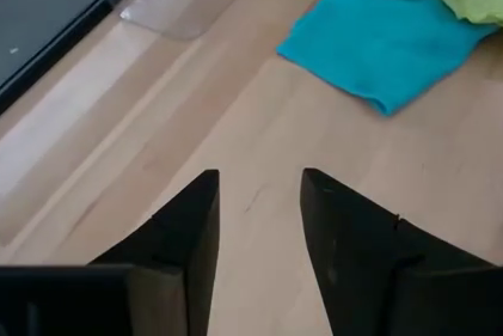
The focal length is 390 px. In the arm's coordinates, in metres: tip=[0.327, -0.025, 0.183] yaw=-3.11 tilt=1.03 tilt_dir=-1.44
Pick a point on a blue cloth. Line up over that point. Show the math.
Blue cloth: pixel (379, 42)
Going straight down, the gripper lands at: (286, 330)
Error right in the picture ≈ 0.112 m
Error up in the picture ≈ 0.235 m
Picture right, in the arm's axes = (cos(yaw), sin(yaw)) = (cos(-3.11), sin(-3.11)) = (-1.000, -0.032)
Picture up, in the arm's axes = (-sin(yaw), cos(yaw)) = (0.032, -1.000)
Move = error right × picture right + error up × picture up = 0.112 × (-1.000, -0.032) + 0.235 × (0.032, -1.000) = (-0.104, -0.239) m
New position = tip + move = (0.327, -0.025) + (-0.104, -0.239) = (0.223, -0.264) m
Length of the move = √((-0.104)² + (-0.239)²) = 0.261 m
Already lined up (within 0.02 m)? 0.261 ≥ 0.02, so no
